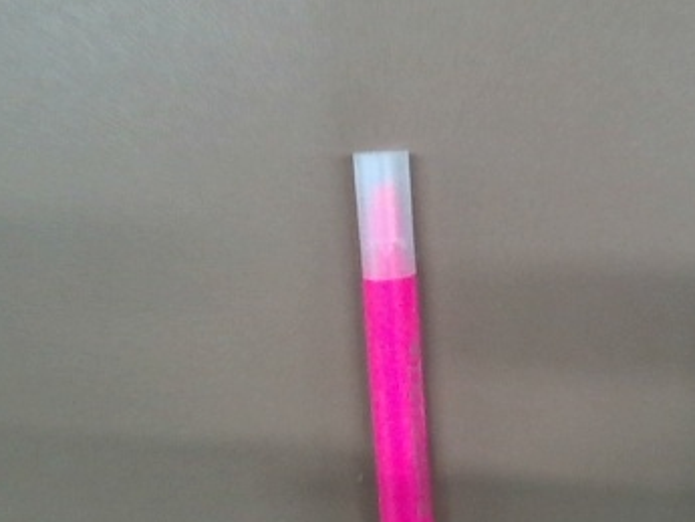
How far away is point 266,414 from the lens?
0.237 m

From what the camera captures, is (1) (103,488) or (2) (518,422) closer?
(2) (518,422)

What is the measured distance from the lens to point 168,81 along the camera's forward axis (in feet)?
0.745

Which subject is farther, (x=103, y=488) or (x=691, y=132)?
(x=103, y=488)

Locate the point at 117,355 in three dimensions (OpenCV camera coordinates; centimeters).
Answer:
(-6.7, 2.8, 24.1)

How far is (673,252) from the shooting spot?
0.696 ft

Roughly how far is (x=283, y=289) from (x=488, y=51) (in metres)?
0.089

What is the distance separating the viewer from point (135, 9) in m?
0.225

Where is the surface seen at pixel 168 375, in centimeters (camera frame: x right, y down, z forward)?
(-5.2, 3.4, 24.0)

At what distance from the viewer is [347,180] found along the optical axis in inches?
8.80

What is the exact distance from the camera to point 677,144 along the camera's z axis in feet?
0.682

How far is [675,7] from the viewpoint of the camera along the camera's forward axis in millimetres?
203

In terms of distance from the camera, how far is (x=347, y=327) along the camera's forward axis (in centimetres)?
23.0

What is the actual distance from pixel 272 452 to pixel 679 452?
122mm

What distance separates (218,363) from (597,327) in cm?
11.2

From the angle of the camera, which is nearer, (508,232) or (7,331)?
(508,232)

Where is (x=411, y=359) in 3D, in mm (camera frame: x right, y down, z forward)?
(19, 28, 219)

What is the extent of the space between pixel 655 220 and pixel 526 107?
4.9cm

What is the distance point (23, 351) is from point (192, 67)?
9.8 cm

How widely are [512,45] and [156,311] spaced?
12.7 centimetres

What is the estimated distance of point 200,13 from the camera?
22.3 cm
